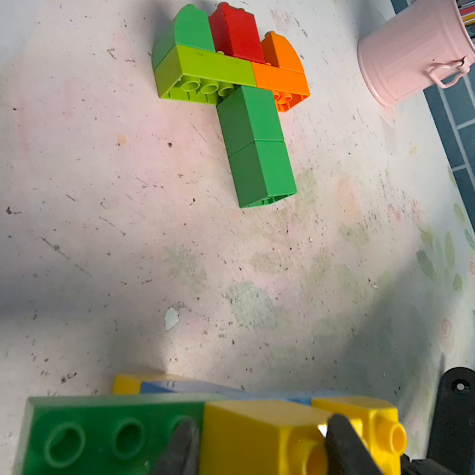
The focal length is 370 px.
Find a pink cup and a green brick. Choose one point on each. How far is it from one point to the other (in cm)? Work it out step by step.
Pink cup: at (421, 48), depth ≈ 41.2 cm
Green brick: at (261, 166), depth ≈ 25.8 cm
Difference across the image ≈ 23.1 cm
Depth difference = 41.2 - 25.8 = 15.4 cm
Straight-line distance = √(difference across the image² + depth difference²) = √(23.1² + 15.4²) = 27.8 cm
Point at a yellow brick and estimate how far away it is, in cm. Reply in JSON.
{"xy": [384, 437], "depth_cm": 10.8}
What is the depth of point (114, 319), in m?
0.201
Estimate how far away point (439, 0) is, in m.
0.388
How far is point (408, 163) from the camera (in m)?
0.497
